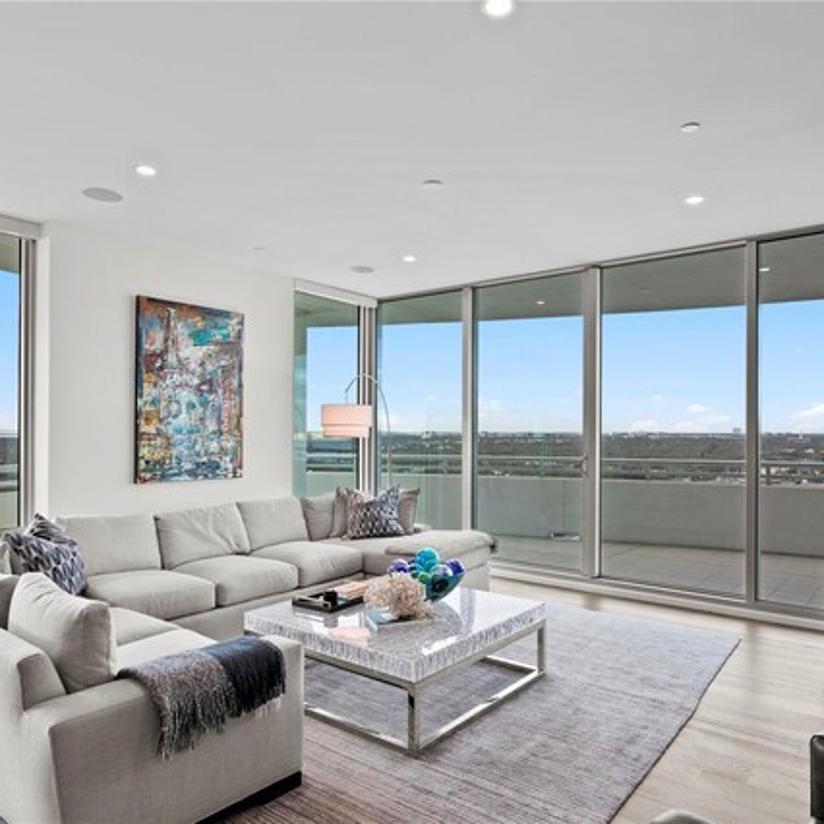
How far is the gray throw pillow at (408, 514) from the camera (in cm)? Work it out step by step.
Opposite edges: (409, 488), (407, 534)
Real size ≈ 38.7 cm
Apparent size = √((409 - 407)² + (534 - 488)²) = 46 px
Focal length ≈ 660 px
Depth = focal length · real size / apparent size = 660 · 38.7 / 46 = 555.3 cm
